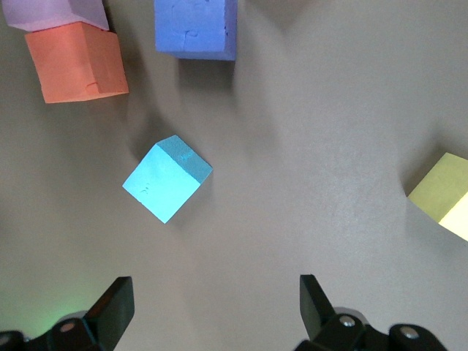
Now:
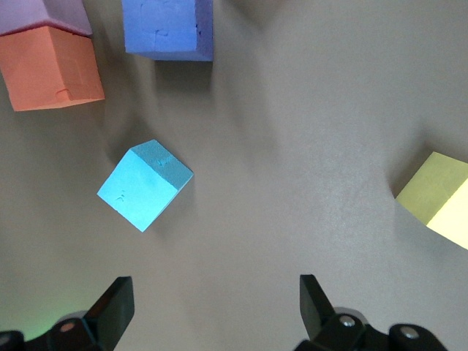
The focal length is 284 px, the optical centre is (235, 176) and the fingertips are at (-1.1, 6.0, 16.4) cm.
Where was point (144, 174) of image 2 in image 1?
[168, 167]
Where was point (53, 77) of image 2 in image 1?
[83, 71]
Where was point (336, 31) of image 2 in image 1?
[355, 34]
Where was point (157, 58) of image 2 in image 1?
[184, 56]
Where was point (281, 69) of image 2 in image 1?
[301, 70]
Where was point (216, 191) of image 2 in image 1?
[234, 186]
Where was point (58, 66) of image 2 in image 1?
[90, 61]
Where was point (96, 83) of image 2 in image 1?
[122, 77]
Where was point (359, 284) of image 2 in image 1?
[369, 278]
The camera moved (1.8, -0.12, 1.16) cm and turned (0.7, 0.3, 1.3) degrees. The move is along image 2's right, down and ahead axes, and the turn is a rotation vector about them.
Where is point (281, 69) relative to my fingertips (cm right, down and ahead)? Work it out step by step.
Match in image 1: (301, 70)
Lens distortion: small
With the camera's turn undone = (301, 70) rotated by (-0.7, -0.3, -1.3) degrees = (297, 73)
Parallax in x = 297 - 281 = 16 px
Pixels from centre = 297 - 235 = 62 px
Depth = (focal length * move right - pixels from centre * move ahead) / parallax = (284 * 1.8 - 62 * 1.16) / 16 = (511.2 - 71.92) / 16 = 439.28 / 16 = 27.5 cm
Right of the camera = (x - centre x) * depth / focal length = (281 - 235) * 27.5 / 284 = 4.5 cm
Down from the camera = (y - centre y) * depth / focal length = (69 - 176) * 27.5 / 284 = -10.4 cm
Offset = (right, down, depth) - fingertips = (4.5, -10.4, 27.5) - (-1.1, 6.0, 16.4) = (5.6, -16.4, 11.1) cm
If I closed now, would that point be between the fingertips? no
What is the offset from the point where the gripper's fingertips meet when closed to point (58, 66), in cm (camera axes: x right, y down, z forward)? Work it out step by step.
Match in image 1: (90, 61)
Lens distortion: small
With the camera's turn undone = (90, 61) rotated by (-0.7, -0.3, -1.3) degrees = (86, 68)
Parallax in x = 86 - 58 = 28 px
Pixels from centre = 86 - 235 = -149 px
Depth = (focal length * move right - pixels from centre * move ahead) / parallax = (284 * 1.8 - (-149) * 1.16) / 28 = (511.2 - (-172.84)) / 28 = 684.04 / 28 = 24.4 cm
Right of the camera ≈ -15.4 cm
Down from the camera ≈ -9.6 cm
Offset = (right, down, depth) - fingertips = (-15.4, -9.6, 24.4) - (-1.1, 6.0, 16.4) = (-14.3, -15.6, 8.0) cm
If I closed now, would that point be between the fingertips? no
